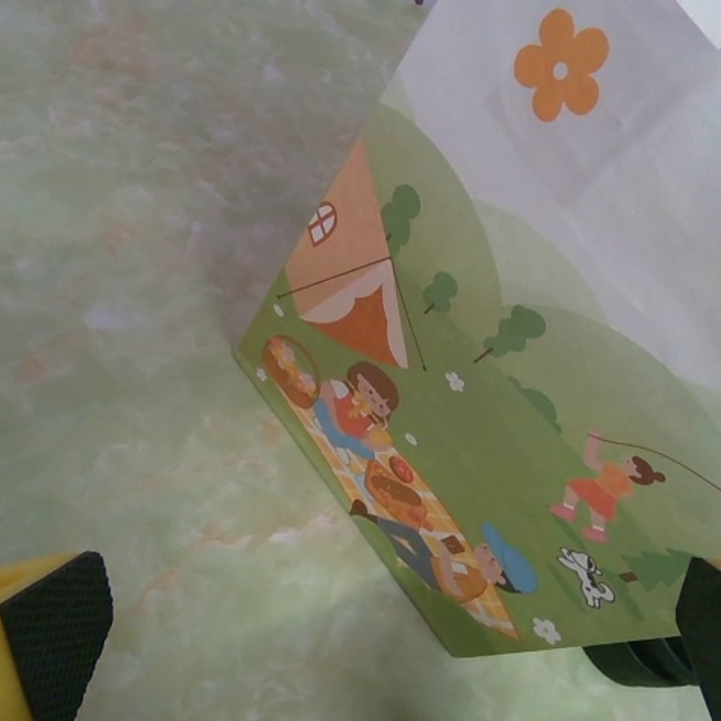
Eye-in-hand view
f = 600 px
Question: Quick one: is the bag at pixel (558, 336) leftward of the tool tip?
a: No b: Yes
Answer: a

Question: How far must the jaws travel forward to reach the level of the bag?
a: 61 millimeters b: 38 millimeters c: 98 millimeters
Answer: c

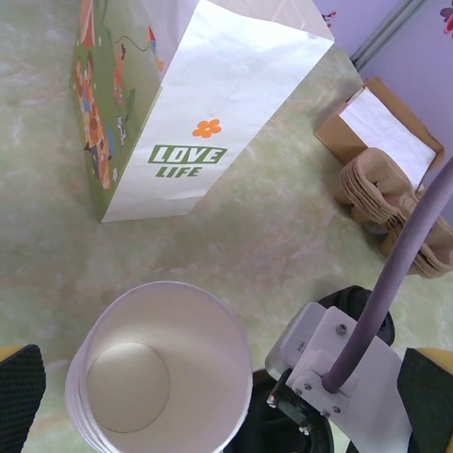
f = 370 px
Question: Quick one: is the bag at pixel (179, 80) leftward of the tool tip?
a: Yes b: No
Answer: a

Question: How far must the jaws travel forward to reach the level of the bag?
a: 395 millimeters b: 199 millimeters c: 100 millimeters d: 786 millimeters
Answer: b

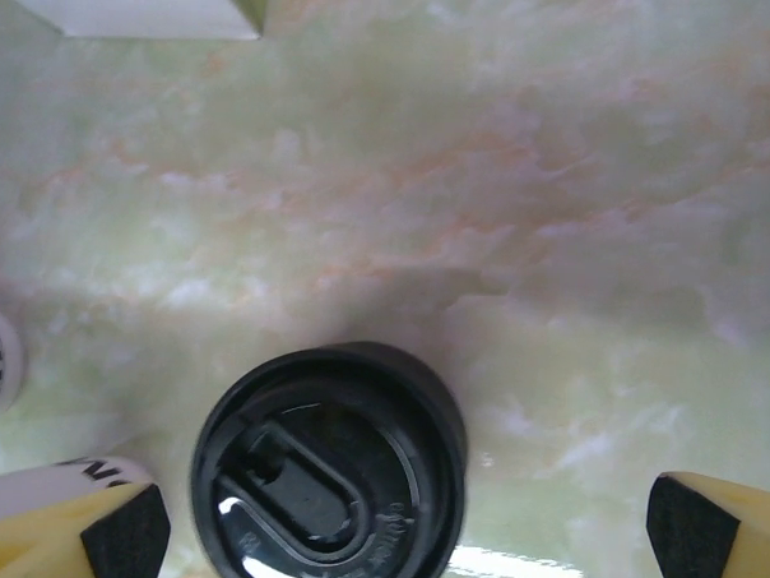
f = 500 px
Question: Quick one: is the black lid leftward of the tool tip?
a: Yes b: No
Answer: a

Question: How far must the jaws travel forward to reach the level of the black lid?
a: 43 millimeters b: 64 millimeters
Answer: a

